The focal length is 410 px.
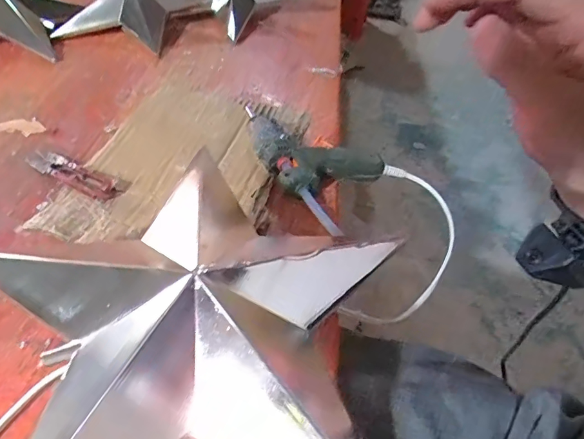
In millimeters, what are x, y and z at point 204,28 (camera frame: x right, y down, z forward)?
(-131, -287, 623)

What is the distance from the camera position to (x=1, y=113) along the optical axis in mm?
453

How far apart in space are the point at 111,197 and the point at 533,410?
0.406m

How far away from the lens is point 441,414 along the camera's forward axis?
34.1cm

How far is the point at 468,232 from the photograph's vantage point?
1427 millimetres

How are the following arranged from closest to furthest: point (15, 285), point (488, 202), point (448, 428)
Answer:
point (15, 285)
point (448, 428)
point (488, 202)

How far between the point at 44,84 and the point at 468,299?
1162 mm

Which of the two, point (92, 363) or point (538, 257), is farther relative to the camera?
point (538, 257)

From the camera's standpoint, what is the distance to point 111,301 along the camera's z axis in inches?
7.91

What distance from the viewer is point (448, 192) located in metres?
1.383

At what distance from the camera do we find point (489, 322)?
3.859ft

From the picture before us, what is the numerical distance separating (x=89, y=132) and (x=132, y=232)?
0.580 feet

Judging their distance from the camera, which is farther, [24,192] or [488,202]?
[488,202]

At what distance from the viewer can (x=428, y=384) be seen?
1.198ft

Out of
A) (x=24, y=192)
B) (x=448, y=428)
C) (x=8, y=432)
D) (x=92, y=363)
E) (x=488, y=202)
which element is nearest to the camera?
(x=92, y=363)

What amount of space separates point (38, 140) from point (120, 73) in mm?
151

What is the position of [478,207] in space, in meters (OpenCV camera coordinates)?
(0.624, -0.040, 1.386)

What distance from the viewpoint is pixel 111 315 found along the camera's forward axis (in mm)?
199

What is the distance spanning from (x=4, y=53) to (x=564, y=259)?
652mm

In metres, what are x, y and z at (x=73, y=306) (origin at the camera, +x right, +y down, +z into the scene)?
(-0.108, 0.043, 0.204)

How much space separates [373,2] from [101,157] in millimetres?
1877

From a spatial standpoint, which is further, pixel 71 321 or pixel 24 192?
pixel 24 192

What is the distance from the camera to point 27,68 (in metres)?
0.513
